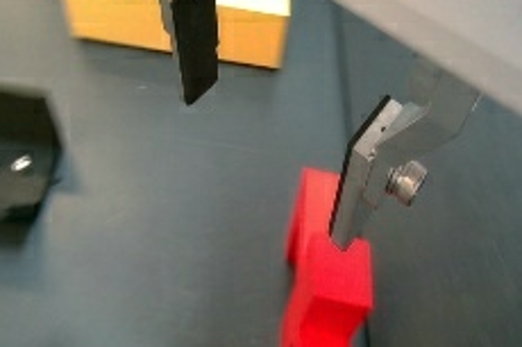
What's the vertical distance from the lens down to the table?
10.1 in.
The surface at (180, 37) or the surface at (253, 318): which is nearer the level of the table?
The surface at (253, 318).
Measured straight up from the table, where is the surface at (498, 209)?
3.3 in.
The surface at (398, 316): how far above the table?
1.0 in.
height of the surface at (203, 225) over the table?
0.0 in.
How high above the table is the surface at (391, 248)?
1.1 in.
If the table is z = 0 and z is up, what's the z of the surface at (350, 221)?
6.0 in.
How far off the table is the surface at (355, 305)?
3.9 in.
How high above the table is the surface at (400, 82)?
2.0 in.
